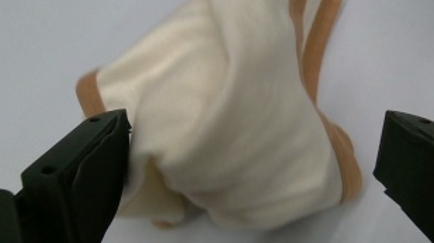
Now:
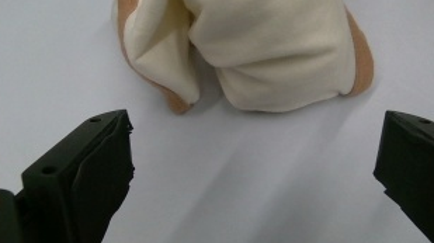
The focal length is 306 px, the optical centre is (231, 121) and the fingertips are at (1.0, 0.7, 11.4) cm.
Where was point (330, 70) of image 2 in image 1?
[315, 202]
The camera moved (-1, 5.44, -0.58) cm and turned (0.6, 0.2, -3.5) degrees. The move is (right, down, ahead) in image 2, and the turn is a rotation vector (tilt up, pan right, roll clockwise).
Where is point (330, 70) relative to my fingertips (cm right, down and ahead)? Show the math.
In image 1: (315, 202)
Lens distortion: small
Corrected for the turn = (315, 202) rotated by (-0.6, -0.2, 3.5) degrees = (309, 210)
Parallax in y = 210 − 70 = 140 px
Pixels from centre = 210 − 121 = 89 px
Depth = (focal length × move down − pixels from centre × move ahead) ÷ parallax = (306 × 5.44 − 89 × (-0.58)) ÷ 140 = (1664.64 − (-51.62)) ÷ 140 = 1716.26 ÷ 140 = 12.3 cm
Right of the camera = (x − centre x) × depth ÷ focal length = (330 − 231) × 12.3 ÷ 306 = 4.0 cm
Down from the camera = (y − centre y) × depth ÷ focal length = (70 − 121) × 12.3 ÷ 306 = -2.1 cm
From the fingertips = (right, down, depth) − fingertips = (4.0, -2.1, 12.3) − (1.0, 0.7, 11.4) = (3.0, -2.8, 0.9) cm
Would closing now pinch that exact spot? no
